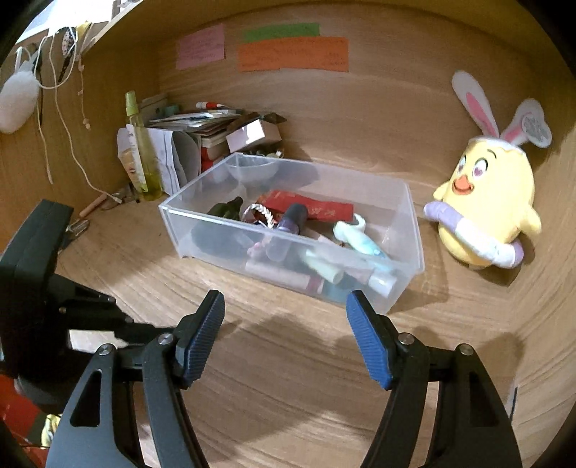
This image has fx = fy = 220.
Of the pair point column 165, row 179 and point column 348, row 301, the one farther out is point column 165, row 179.
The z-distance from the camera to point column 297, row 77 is 306 mm.
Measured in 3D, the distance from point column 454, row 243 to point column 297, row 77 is 350 mm.
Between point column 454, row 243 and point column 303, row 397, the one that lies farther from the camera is point column 454, row 243.
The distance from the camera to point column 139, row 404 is 121 mm.
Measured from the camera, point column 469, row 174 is 194 mm away.
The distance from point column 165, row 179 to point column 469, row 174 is 477 mm.
